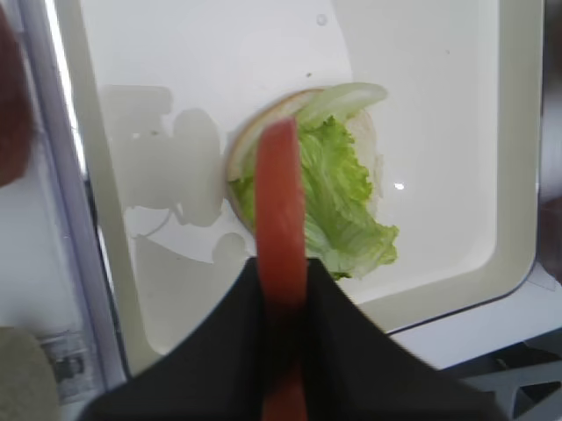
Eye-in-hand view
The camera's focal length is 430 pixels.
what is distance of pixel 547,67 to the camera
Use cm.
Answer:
25.0 cm
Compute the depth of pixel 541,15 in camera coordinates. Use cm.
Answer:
24.1 cm
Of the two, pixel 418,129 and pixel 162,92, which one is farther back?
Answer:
pixel 418,129
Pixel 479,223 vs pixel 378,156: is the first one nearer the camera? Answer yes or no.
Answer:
no
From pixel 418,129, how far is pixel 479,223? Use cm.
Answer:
8.4 cm
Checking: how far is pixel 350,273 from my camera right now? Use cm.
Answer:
22.8 cm
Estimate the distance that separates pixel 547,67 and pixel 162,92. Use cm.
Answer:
21.6 cm
